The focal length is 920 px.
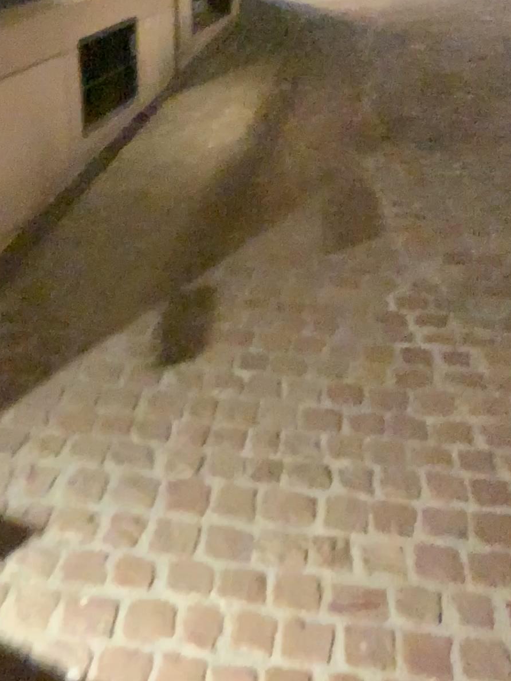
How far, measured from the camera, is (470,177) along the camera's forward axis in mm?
3587

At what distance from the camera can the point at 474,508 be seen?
190 centimetres

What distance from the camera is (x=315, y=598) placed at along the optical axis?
64.8 inches

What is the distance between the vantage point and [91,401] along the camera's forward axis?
2144 millimetres

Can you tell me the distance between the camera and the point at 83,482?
6.19ft

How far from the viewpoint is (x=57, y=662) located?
1.48m

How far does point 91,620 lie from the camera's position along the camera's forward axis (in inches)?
61.5

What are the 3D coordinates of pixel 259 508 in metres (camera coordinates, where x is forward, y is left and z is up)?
(1.85, -0.01, -0.34)

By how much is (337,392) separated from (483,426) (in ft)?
1.15

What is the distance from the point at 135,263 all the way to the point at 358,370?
0.86 meters

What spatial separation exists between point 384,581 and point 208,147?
244 centimetres

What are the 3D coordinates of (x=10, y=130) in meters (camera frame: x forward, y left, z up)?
(2.77, 0.74, 0.63)

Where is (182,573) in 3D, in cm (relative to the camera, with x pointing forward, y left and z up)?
(168, 13, -43)

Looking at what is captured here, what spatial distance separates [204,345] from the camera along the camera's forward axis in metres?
2.40

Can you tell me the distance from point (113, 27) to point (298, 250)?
1.36 metres

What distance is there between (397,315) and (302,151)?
1.38 m

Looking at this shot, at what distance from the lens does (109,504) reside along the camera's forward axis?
1.84 meters
